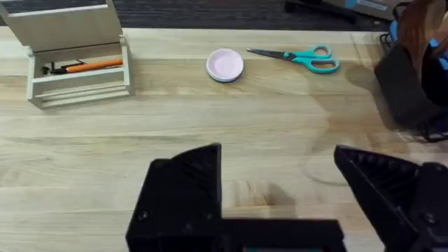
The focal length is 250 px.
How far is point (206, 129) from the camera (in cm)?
51.2
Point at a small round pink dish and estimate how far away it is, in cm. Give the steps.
Position in the image: (225, 65)
Edges: (212, 52), (237, 77)
Size in pixels = √((237 − 212)² + (77 − 52)²) = 35 px
Actual size ≈ 8.2 cm
Depth = focal length × actual size ÷ size in pixels = 250 × 8.2 ÷ 35 = 58.6 cm
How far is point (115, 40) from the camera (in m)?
0.527
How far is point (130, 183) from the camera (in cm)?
46.3
